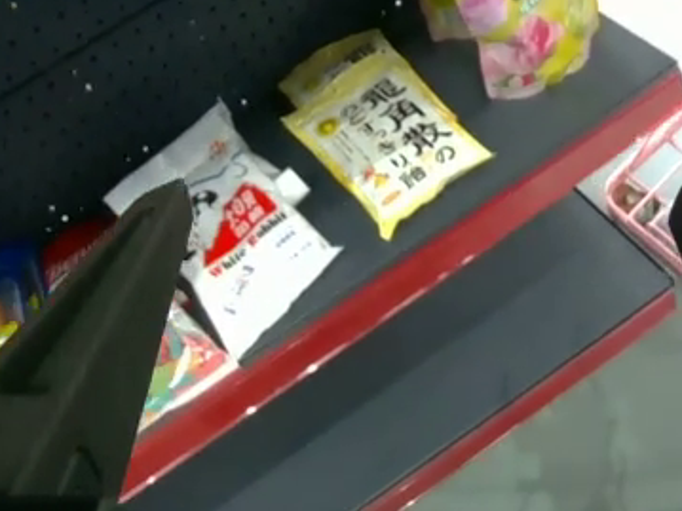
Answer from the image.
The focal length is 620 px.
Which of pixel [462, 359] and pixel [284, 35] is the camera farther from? Pixel [462, 359].
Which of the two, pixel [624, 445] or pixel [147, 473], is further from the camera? Pixel [624, 445].
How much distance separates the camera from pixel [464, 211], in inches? 23.1 inches.
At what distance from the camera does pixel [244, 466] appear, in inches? 37.1 inches.
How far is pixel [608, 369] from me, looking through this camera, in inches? 38.0 inches.
